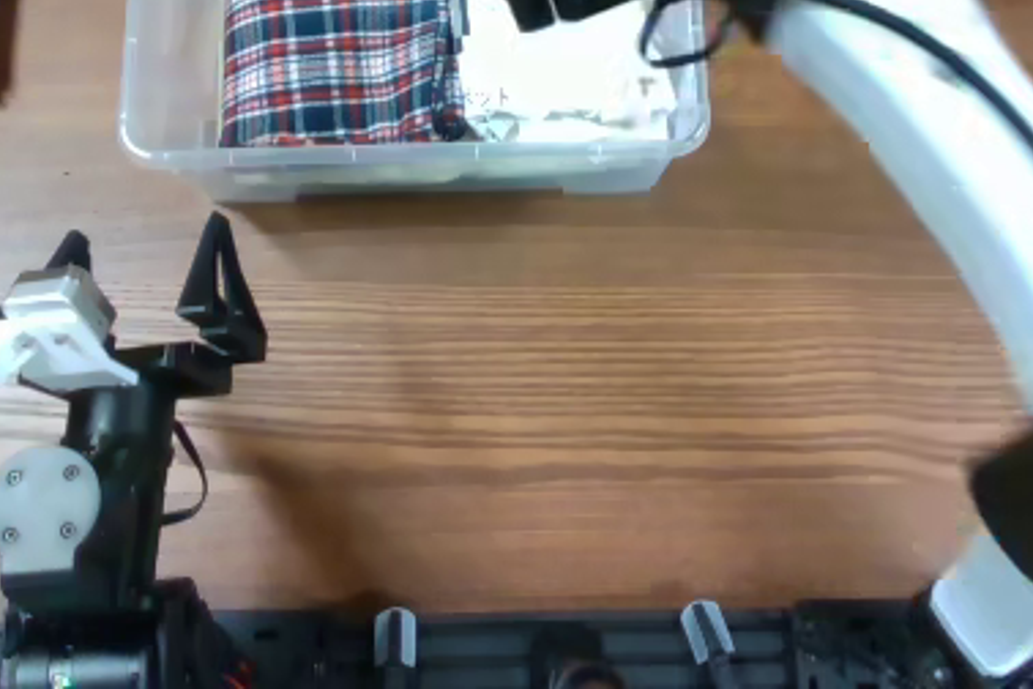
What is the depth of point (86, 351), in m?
0.688
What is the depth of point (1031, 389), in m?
0.451
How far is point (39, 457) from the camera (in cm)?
59.7
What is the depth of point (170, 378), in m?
0.696
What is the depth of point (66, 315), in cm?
76.1
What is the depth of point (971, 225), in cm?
45.0
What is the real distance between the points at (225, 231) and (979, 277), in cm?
44.1
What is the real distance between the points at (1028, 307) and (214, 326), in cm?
43.5
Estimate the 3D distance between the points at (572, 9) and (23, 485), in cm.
35.3
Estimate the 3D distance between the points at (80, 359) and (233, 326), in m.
0.084
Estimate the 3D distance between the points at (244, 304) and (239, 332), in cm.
3.1
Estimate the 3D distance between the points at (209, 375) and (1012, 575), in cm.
42.8
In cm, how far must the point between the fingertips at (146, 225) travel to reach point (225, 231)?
5.3
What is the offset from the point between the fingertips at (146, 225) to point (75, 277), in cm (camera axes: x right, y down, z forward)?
-4.6, 3.2, 0.9
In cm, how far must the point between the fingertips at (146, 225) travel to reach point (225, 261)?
5.9
